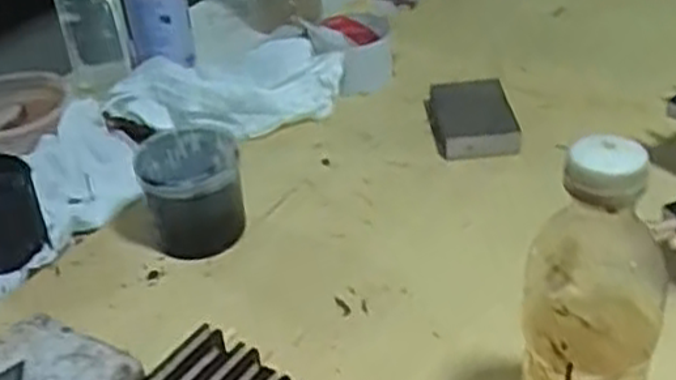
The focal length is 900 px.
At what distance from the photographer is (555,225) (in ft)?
1.59

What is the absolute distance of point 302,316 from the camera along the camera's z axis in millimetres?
659

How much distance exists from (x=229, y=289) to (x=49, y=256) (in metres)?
0.17

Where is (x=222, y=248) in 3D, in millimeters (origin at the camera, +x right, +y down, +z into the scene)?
(-95, 48, 739)

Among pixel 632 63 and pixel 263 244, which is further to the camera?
pixel 632 63

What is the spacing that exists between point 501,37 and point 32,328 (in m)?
0.66

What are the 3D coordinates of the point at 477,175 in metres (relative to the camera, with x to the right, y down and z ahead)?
(0.126, -0.013, 0.811)

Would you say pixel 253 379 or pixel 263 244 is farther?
pixel 263 244

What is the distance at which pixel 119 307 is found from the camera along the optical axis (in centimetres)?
68.2

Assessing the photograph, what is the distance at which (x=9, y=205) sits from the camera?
2.399ft

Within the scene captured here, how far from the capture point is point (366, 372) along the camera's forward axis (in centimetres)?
63.3

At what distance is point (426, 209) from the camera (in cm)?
77.1

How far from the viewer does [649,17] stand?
1.02m

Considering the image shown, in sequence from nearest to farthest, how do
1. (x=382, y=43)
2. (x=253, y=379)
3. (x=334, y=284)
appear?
(x=253, y=379) → (x=334, y=284) → (x=382, y=43)

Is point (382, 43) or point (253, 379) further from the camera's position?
point (382, 43)

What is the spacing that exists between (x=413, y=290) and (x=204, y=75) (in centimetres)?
33.4

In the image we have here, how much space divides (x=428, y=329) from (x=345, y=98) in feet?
1.05

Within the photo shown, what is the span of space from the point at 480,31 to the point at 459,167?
0.954ft

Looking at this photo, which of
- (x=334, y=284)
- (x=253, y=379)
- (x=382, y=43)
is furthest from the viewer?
(x=382, y=43)

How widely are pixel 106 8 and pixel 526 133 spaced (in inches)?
18.02

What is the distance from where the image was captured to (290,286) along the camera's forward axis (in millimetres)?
685

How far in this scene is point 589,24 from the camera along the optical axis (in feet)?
3.46

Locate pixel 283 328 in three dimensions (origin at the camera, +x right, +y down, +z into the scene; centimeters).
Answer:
(-4.0, 10.0, 64.8)
